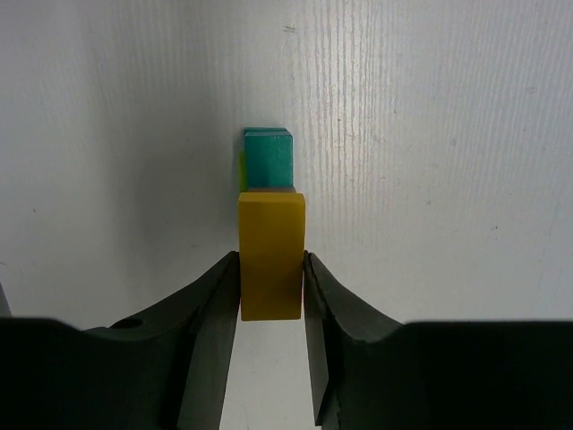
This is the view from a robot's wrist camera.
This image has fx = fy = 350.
Prompt: Depth estimate for the yellow block near (x=271, y=255), please. In centimetres, please. A rough figure will do. Answer in JSON.
Response: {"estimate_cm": 14}

